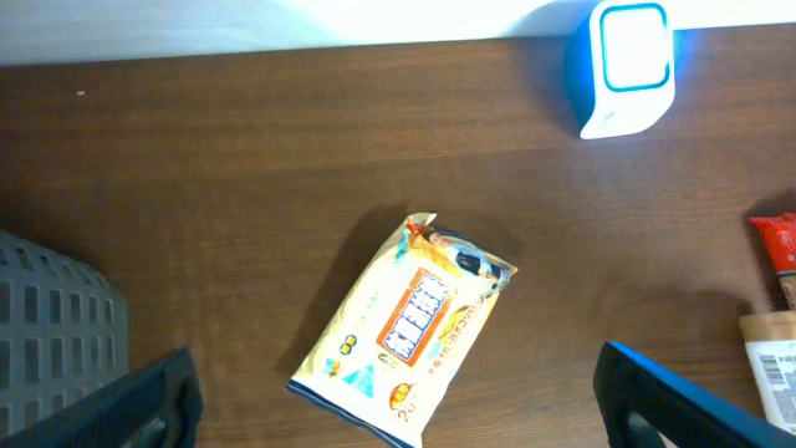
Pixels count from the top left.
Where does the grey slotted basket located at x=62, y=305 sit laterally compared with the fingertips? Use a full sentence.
The off-center distance of the grey slotted basket located at x=62, y=305 from the gripper centerline is 25.6 cm to the left.

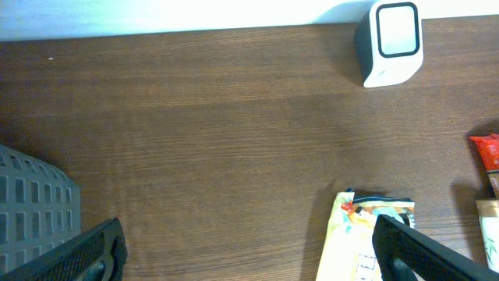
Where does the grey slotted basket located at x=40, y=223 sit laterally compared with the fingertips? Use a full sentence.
The off-center distance of the grey slotted basket located at x=40, y=223 from the gripper centerline is 25.0 cm to the left.

